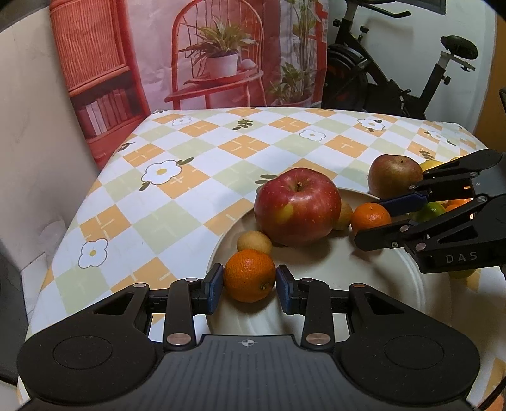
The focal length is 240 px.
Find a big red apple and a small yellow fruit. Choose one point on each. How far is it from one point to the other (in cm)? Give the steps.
Big red apple: at (297, 207), depth: about 16.2 cm
Small yellow fruit: at (250, 240), depth: about 17.8 cm
Offset in the image plane: about 4.1 cm
Depth offset = 17.8 - 16.2 = 1.6 cm
Distance = sqrt(offset in the image plane^2 + depth offset^2) = sqrt(4.1^2 + 1.6^2) = 4.4 cm
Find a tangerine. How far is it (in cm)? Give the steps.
Pixel: (250, 270)
Edge pixels: (249, 249), (249, 302)
Size in the image = 302 - 249 = 53 px
Actual size: about 3.5 cm
Depth = focal length * actual size / size in the image = 240 * 3.5 / 53 = 15.8 cm
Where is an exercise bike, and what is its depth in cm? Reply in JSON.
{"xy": [348, 89], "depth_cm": 119.1}
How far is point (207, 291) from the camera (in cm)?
10.9
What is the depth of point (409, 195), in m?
0.17
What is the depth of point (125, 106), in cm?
58.2
